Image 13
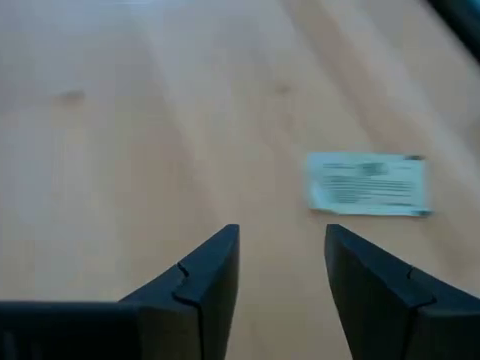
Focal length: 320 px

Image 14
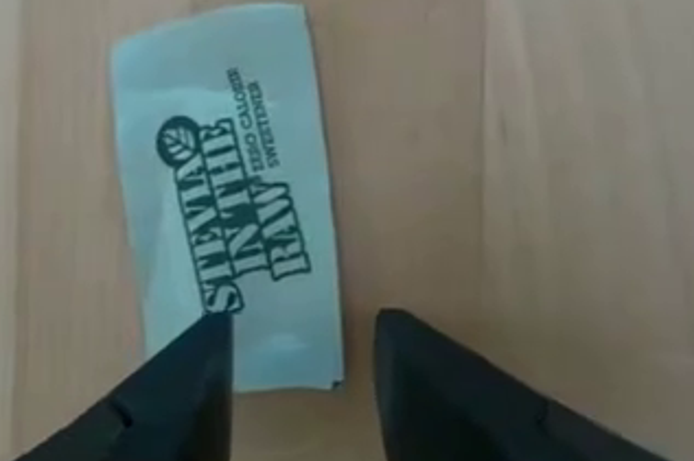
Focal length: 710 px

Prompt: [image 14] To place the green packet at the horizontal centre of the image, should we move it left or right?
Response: right

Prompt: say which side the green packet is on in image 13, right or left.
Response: right

